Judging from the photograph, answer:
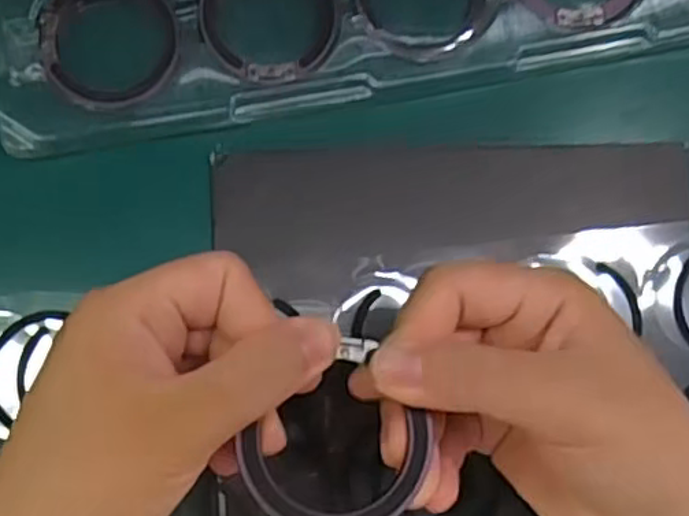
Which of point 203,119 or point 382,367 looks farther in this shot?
point 203,119

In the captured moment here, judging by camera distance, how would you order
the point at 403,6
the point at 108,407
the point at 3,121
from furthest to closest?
1. the point at 403,6
2. the point at 3,121
3. the point at 108,407

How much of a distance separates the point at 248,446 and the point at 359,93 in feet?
0.567

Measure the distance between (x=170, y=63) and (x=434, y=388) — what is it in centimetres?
18.3

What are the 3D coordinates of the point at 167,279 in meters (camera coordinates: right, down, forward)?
(-0.050, 0.006, 0.216)

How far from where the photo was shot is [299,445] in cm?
31.2

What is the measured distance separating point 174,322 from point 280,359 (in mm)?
35

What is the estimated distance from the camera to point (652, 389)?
0.761 feet

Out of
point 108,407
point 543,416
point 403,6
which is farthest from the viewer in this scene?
point 403,6

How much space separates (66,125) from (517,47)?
0.190 m

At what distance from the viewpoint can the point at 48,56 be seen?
312mm

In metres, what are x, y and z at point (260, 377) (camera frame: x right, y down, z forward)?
(-0.022, 0.032, 0.203)

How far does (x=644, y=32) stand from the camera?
0.351m

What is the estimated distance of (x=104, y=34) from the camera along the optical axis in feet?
1.037

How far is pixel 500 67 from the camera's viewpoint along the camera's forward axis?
34.0 centimetres

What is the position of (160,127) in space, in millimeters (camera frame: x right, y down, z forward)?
(-75, -53, 314)

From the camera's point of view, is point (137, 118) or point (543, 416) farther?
point (137, 118)

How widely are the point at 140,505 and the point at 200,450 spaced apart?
2.2 centimetres

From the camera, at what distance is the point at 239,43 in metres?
0.326

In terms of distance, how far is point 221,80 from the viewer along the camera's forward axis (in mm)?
320

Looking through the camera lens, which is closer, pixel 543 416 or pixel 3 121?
pixel 543 416

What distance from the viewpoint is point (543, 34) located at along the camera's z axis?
0.342 meters
